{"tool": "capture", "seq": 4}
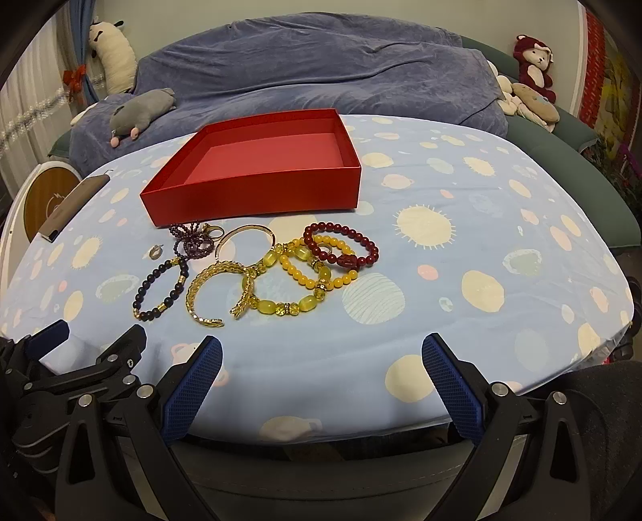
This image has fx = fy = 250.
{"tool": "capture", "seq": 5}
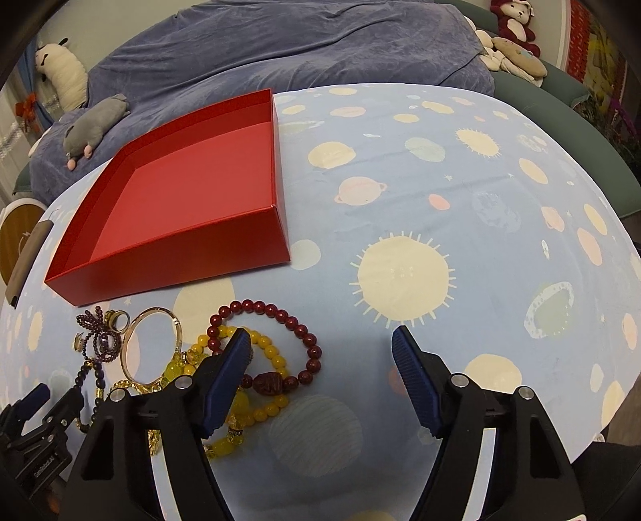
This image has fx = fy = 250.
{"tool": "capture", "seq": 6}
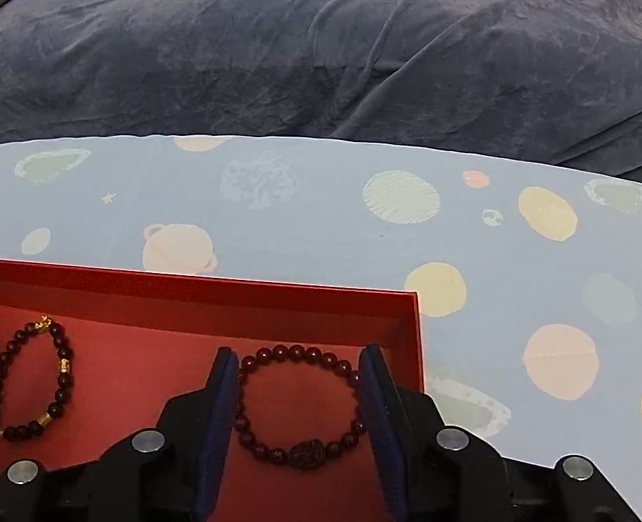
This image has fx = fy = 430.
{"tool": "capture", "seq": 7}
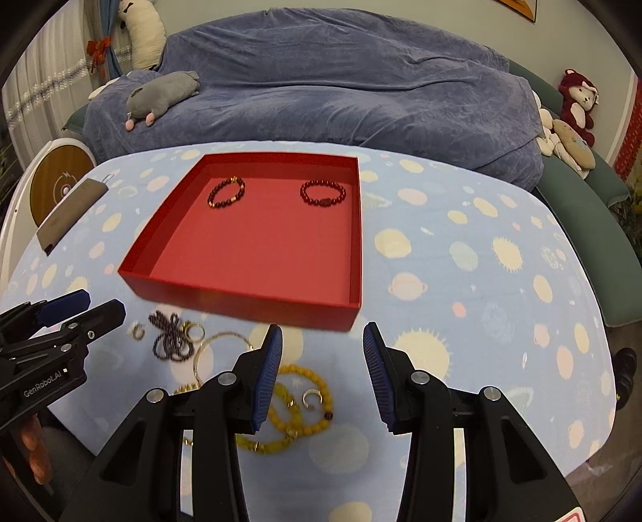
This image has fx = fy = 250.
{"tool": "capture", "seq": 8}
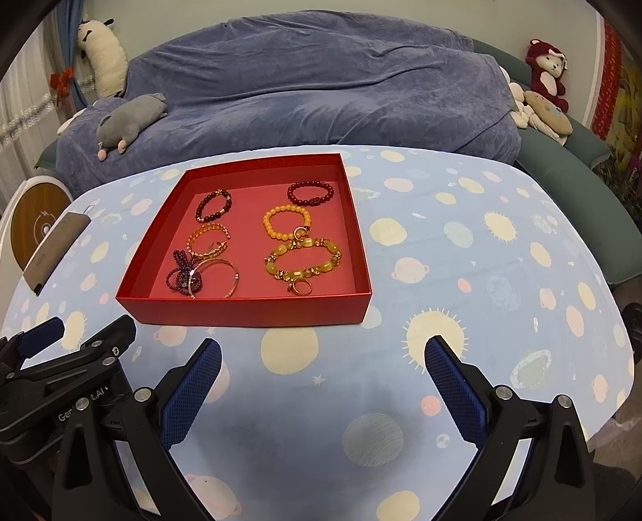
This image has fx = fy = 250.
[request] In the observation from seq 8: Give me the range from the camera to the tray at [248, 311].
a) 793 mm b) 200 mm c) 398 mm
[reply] b) 200 mm
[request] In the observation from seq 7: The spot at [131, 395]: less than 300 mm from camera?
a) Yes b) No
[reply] a) Yes
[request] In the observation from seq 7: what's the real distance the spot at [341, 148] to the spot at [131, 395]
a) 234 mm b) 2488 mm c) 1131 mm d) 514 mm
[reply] d) 514 mm
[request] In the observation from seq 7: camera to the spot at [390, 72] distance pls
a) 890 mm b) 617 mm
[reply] a) 890 mm
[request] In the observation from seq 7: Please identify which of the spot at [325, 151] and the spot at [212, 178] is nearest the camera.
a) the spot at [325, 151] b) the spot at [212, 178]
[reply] b) the spot at [212, 178]
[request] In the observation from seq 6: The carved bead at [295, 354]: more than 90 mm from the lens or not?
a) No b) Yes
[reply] b) Yes
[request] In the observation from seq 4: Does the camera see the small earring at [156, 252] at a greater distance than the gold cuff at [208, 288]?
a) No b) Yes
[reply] b) Yes
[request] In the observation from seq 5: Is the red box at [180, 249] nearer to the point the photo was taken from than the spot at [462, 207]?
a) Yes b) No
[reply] a) Yes
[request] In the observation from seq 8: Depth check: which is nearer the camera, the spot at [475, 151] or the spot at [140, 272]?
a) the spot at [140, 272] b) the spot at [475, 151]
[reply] a) the spot at [140, 272]
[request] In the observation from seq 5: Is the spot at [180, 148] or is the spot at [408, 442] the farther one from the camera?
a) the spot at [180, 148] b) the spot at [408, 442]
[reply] a) the spot at [180, 148]
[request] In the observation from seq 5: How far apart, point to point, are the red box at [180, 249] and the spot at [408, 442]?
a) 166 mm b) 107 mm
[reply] a) 166 mm
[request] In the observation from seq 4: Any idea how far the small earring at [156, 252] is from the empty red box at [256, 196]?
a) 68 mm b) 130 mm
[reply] b) 130 mm
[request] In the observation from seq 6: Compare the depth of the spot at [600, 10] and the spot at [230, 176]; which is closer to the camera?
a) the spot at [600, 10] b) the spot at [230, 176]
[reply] b) the spot at [230, 176]
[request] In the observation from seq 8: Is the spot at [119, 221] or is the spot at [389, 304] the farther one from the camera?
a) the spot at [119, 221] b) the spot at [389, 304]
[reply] a) the spot at [119, 221]
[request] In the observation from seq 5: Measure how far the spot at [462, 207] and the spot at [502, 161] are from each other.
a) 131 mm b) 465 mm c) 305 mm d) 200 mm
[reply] a) 131 mm
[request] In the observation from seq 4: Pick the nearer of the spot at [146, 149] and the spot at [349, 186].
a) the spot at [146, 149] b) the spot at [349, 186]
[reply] b) the spot at [349, 186]
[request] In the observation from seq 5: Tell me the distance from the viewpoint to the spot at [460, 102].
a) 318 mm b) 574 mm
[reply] a) 318 mm
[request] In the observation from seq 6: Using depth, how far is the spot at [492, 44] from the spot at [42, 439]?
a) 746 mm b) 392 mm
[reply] a) 746 mm
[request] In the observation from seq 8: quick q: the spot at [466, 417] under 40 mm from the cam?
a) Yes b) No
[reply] b) No
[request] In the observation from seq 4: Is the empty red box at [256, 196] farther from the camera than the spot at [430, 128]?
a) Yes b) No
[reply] b) No
